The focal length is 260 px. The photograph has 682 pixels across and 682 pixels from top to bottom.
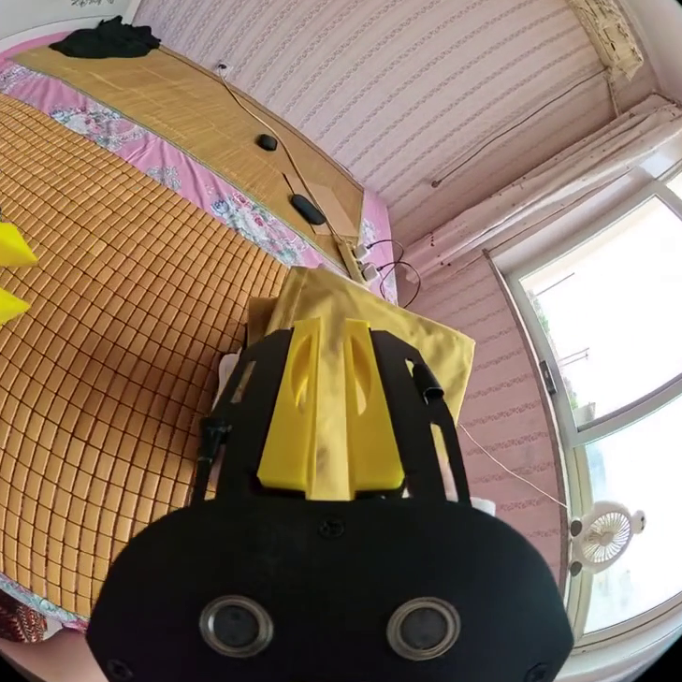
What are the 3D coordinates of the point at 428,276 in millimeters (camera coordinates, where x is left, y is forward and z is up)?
(-619, 1752, 446)

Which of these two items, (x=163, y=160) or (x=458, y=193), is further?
(x=458, y=193)

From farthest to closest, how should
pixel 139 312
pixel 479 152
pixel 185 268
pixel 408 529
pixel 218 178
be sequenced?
pixel 479 152, pixel 218 178, pixel 185 268, pixel 139 312, pixel 408 529

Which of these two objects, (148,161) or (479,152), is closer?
(148,161)

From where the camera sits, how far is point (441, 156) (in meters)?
1.296

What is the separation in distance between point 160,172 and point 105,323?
0.435m

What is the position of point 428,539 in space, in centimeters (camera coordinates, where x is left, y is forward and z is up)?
(-1.8, 4.4, -4.1)

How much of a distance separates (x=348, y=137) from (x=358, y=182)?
11.02 inches

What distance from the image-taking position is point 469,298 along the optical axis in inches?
58.43

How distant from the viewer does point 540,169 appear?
113.3cm

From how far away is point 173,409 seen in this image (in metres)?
0.361

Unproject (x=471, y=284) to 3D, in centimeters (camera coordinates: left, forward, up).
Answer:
(-82.1, 150.6, 34.1)

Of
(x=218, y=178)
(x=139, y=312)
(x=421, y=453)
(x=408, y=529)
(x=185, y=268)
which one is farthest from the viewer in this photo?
(x=218, y=178)

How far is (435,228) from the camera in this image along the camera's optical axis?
5.628ft

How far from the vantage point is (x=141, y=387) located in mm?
337

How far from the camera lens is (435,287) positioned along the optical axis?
170.9cm

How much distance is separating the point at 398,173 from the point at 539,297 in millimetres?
1192

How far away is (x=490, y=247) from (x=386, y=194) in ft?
2.511

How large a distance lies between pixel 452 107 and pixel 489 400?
62.56 inches

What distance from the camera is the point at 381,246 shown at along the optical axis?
113.9 centimetres

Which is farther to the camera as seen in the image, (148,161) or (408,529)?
(148,161)

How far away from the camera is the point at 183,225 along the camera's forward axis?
1.608 ft

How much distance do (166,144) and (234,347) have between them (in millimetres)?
642
